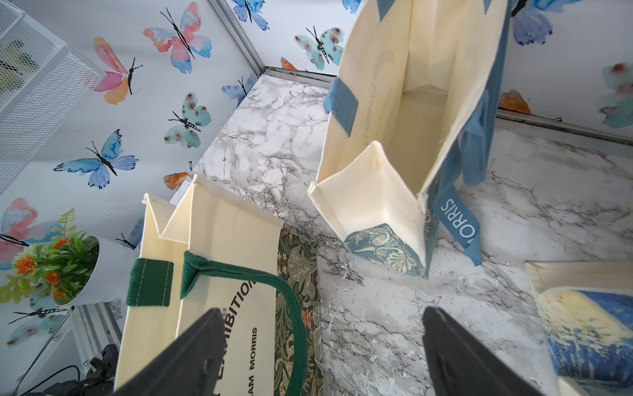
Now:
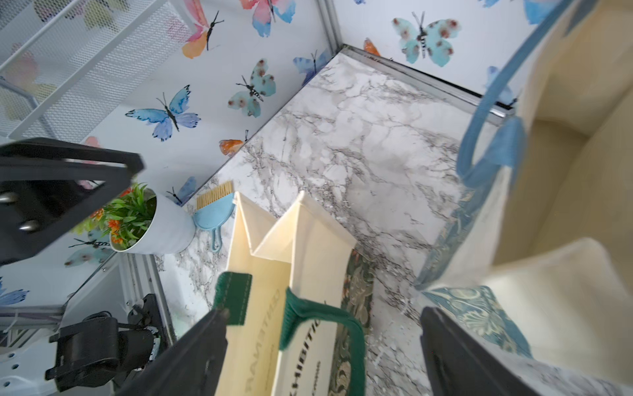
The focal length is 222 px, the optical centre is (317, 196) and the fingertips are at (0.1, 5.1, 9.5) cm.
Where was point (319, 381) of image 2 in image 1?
[258, 346]
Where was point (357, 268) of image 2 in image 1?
[295, 248]
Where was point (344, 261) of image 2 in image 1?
[272, 239]
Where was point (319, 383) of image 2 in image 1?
[258, 348]
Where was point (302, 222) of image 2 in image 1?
[201, 200]
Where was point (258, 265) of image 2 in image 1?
[178, 252]
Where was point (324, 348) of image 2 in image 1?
[260, 316]
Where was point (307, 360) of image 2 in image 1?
[236, 324]
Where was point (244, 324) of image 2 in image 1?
[169, 305]
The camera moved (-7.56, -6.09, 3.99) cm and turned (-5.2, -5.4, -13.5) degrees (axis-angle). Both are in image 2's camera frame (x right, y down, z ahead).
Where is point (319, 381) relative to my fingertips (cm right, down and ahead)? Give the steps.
Match in image 1: (258, 346)
Lens distortion: small
With the camera's turn undone = (258, 346) rotated by (5.2, 5.4, 13.5) degrees = (254, 301)
Disparity in y = 301 - 381 = -80 px
Pixels from centre = 301 - 196 = 105 px
Depth = (focal length * move down - pixels from centre * move ahead) / disparity = (222 * (-6.09) - 105 * 3.99) / (-80) = (-1351.98 - 418.95) / (-80) = -1770.93 / (-80) = 22.1 cm
Right of the camera: about 0.1 cm
Down from the camera: about 17.2 cm
Offset = (right, down, depth) - fingertips = (0.1, 17.2, 22.1) - (0.1, 5.1, 9.5) = (0.0, 12.1, 12.6) cm
Would closing now pinch that exact spot? no
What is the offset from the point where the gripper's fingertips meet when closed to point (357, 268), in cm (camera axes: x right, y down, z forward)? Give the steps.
Match in image 1: (295, 248)
Lens distortion: small
With the camera's turn undone = (295, 248) rotated by (5.2, 5.4, 13.5) degrees = (307, 223)
Disparity in x = 307 - 357 = -50 px
Pixels from centre = 307 - 317 = -10 px
Depth = (focal length * move right - pixels from centre * move ahead) / disparity = (222 * (-7.56) - (-10) * 3.99) / (-50) = (-1678.32 - (-39.9)) / (-50) = -1638.42 / (-50) = 32.8 cm
Right of the camera: about 5.9 cm
Down from the camera: about 9.9 cm
Offset = (right, down, depth) - fingertips = (5.9, 9.9, 32.8) - (0.1, 5.1, 9.5) = (5.8, 4.8, 23.3) cm
Would closing now pinch that exact spot? no
